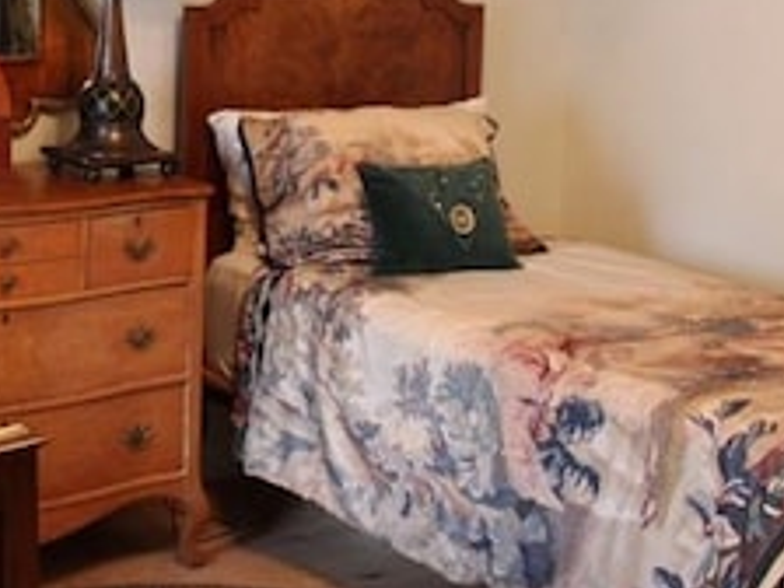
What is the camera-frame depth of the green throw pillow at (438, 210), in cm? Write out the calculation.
Edge pixels: (367, 218), (507, 219)
Actual span across the view ≈ 30.0 cm
Span in the image = √((507 − 367)² + (219 − 218)²) = 140 px
Focal length ≈ 1740 px
Depth = focal length × actual span ÷ span in the image = 1740 × 30.0 ÷ 140 = 372.9 cm
